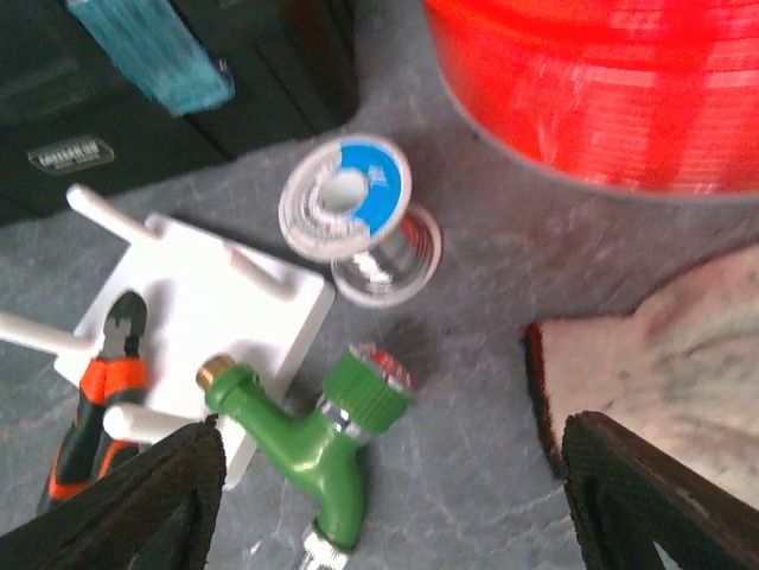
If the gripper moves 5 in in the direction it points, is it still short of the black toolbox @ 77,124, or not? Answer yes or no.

yes

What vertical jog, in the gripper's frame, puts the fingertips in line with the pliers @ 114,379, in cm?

down 8.5 cm

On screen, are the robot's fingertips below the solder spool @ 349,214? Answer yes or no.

yes

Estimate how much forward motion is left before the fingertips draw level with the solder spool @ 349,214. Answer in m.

0.124 m

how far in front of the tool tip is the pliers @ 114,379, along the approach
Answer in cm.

12.3 cm

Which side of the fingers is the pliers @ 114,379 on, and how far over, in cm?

left 14.4 cm

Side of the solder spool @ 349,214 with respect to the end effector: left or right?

left

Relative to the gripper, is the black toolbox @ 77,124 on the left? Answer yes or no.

yes

